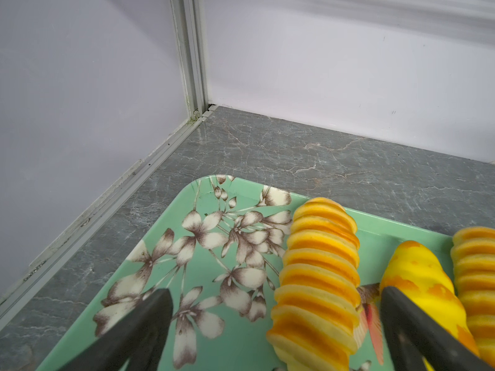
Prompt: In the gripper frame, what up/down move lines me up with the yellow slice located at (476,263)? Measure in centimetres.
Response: It's 5.6 centimetres down in the gripper's frame.

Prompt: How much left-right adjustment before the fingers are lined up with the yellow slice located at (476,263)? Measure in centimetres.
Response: Approximately 18.3 centimetres to the right.

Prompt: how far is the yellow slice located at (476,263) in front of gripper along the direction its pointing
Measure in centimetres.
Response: The yellow slice located at (476,263): 7.2 centimetres.

